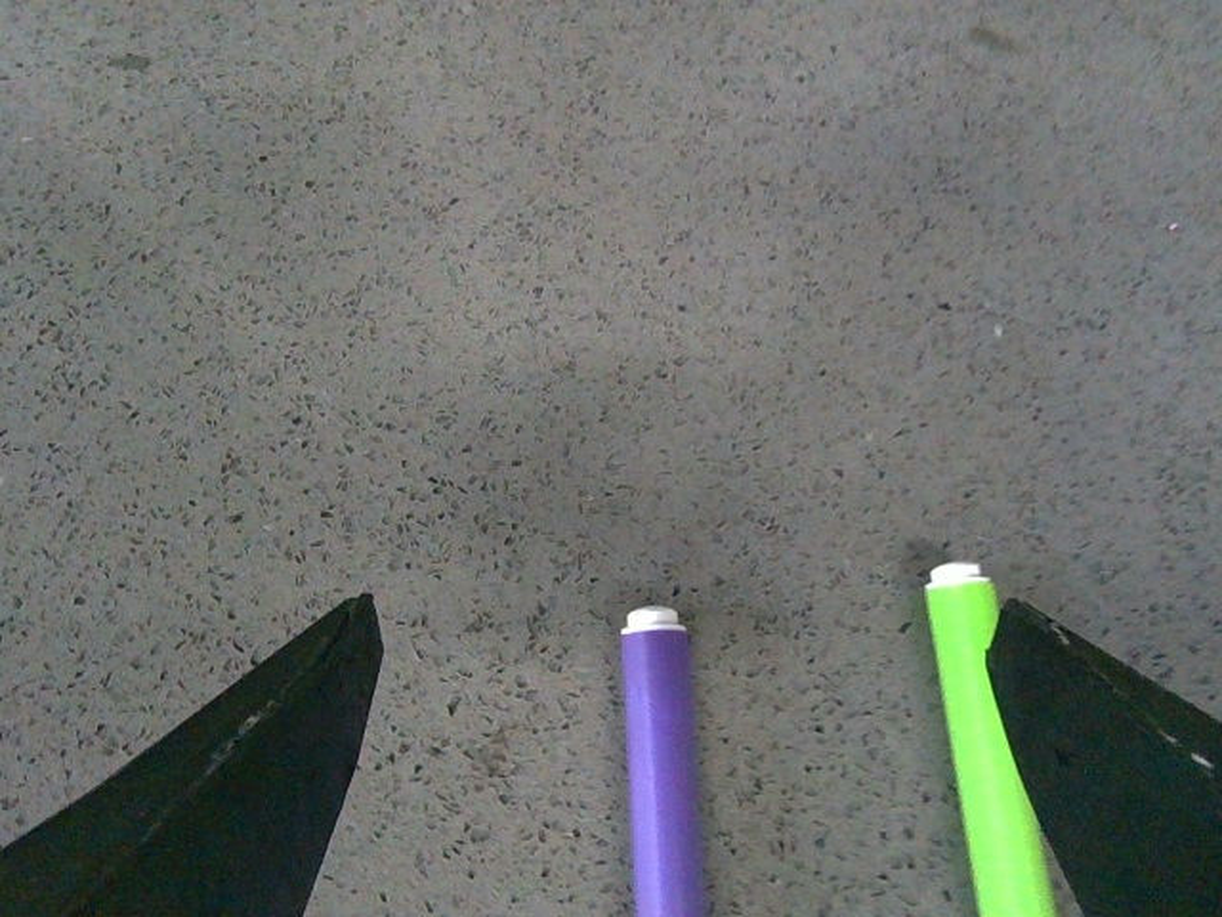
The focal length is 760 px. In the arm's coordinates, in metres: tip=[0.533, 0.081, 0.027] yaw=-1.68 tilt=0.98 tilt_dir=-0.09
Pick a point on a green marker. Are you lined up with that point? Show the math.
Green marker: at (1012, 883)
Where the gripper would land if lowered straight down: (652, 715)
Gap right in the image ≈ 0.077 m
Gap up in the image ≈ -0.033 m
Image right, in the arm's axes = (cos(yaw), sin(yaw)) = (cos(-1.68), sin(-1.68)) = (-0.109, -0.994)
Image up, in the arm's axes = (-sin(yaw), cos(yaw)) = (0.994, -0.109)
Move = gap right × image right + gap up × image up = 0.077 × (-0.109, -0.994) + (-0.033) × (0.994, -0.109) = (-0.041, -0.073) m
Target = tip + move = (0.533, 0.081) + (-0.041, -0.073) = (0.492, 0.008) m
Distance to move = √((-0.041)² + (-0.073)²) = 0.084 m
Lined up (within 0.02 m)? 0.084 ≥ 0.02, so no
